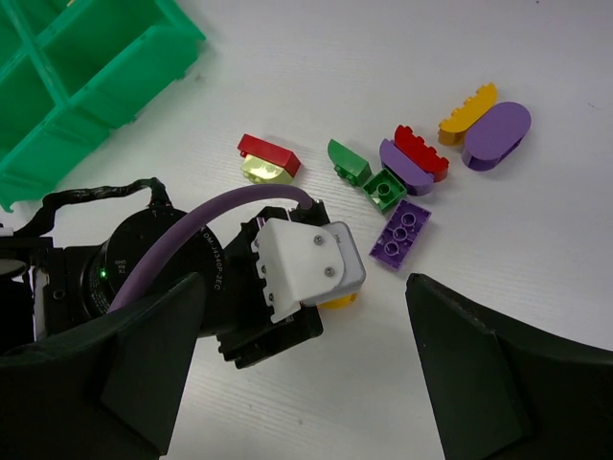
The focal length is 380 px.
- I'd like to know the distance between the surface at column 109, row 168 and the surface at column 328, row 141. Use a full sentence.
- The estimated distance from the surface at column 328, row 141 to the surface at column 109, row 168 is 29.8 centimeters.
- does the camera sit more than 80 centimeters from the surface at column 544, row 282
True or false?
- False.
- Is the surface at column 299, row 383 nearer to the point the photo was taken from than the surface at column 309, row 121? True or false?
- True.
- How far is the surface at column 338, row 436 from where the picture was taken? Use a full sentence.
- The distance between the camera and the surface at column 338, row 436 comes out to 35.1 centimeters.
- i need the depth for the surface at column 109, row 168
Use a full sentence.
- From where the picture was taken, the surface at column 109, row 168 is about 50.1 centimeters away.
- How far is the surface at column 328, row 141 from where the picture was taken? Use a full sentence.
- The surface at column 328, row 141 sits 41.9 centimeters from the camera.
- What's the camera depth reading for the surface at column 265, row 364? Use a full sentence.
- The scene depth at the surface at column 265, row 364 is 38.5 centimeters.
